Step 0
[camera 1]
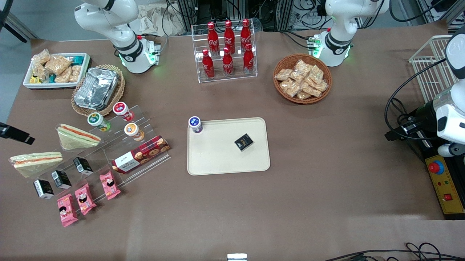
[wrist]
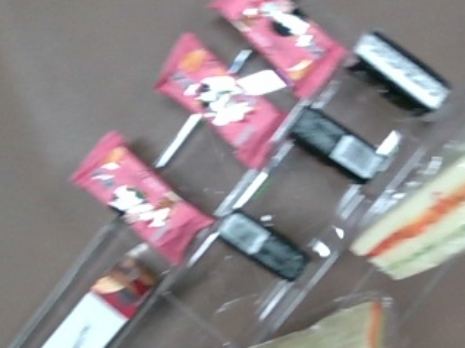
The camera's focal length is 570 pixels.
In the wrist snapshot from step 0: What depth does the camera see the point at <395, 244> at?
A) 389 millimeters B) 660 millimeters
A) 389 millimeters
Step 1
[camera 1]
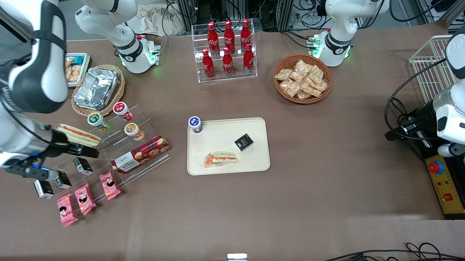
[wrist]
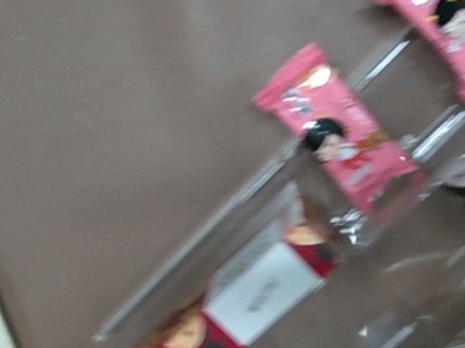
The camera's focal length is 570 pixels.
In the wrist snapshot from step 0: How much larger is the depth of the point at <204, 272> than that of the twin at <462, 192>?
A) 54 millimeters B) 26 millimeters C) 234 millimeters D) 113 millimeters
C) 234 millimeters
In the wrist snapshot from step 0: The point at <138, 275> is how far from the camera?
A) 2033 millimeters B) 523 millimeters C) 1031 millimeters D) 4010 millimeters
B) 523 millimeters
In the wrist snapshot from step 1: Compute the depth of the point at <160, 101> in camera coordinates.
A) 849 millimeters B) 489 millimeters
B) 489 millimeters
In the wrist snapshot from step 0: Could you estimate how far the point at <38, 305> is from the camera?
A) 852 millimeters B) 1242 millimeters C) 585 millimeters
C) 585 millimeters
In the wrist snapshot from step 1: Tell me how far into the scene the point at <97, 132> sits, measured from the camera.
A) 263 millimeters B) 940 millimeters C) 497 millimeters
C) 497 millimeters
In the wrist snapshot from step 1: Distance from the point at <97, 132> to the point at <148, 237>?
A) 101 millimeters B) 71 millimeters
A) 101 millimeters
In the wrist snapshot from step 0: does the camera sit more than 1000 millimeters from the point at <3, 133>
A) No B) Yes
A) No
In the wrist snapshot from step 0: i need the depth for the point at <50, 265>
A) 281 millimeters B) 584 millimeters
B) 584 millimeters
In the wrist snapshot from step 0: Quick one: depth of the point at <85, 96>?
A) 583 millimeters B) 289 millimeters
A) 583 millimeters
